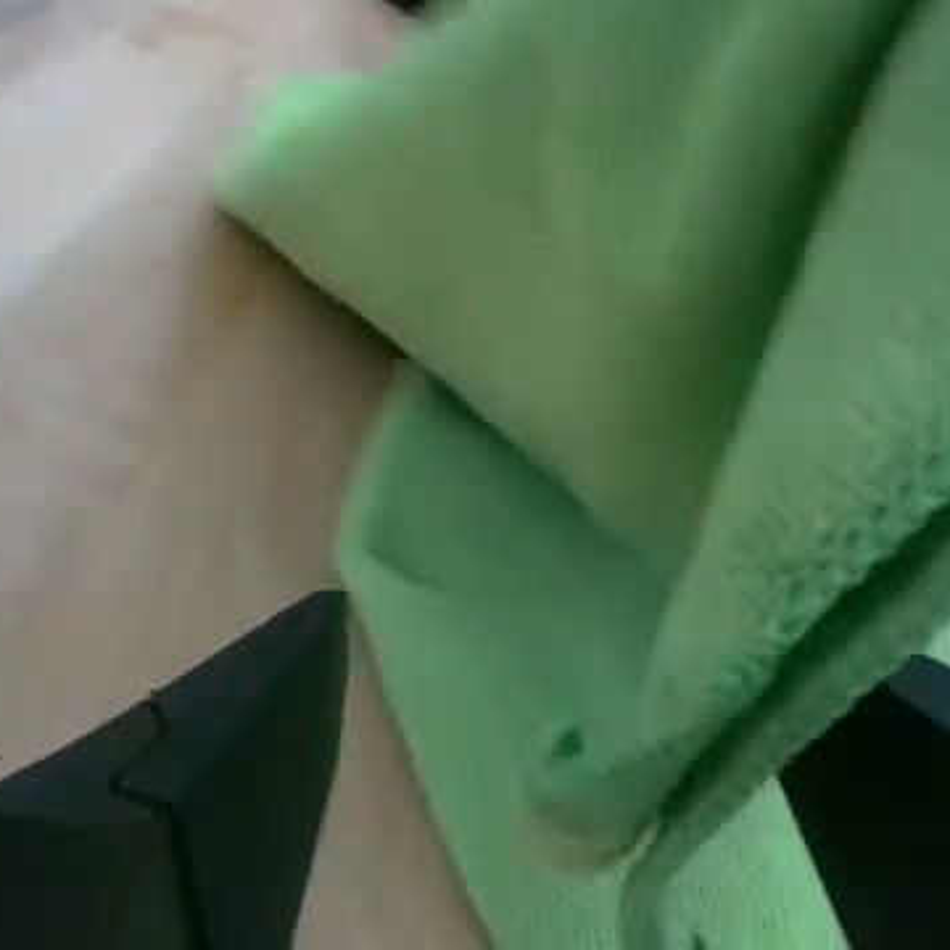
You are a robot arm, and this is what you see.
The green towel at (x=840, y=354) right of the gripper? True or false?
True
